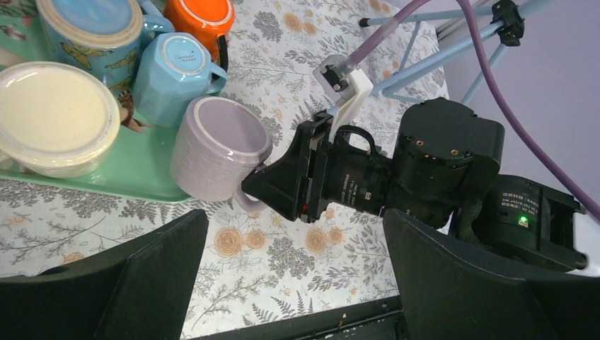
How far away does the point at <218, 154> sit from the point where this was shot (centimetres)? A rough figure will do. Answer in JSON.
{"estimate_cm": 30}
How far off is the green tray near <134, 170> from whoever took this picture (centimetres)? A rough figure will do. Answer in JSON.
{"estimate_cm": 37}
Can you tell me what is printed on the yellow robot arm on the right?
The robot arm on the right is black, not yellow, and its small print isn't clear enough for me to read.
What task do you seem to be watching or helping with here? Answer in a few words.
Handling mugs on a tray
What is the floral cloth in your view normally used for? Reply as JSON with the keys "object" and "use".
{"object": "floral cloth", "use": "covering and protecting a table"}
